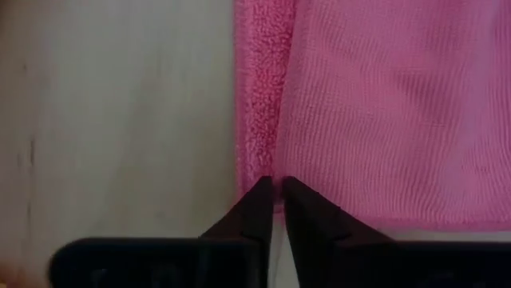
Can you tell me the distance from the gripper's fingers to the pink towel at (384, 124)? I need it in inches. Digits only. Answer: 2.1
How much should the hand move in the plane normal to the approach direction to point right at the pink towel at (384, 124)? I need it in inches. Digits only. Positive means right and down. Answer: (1.7, -1.1)
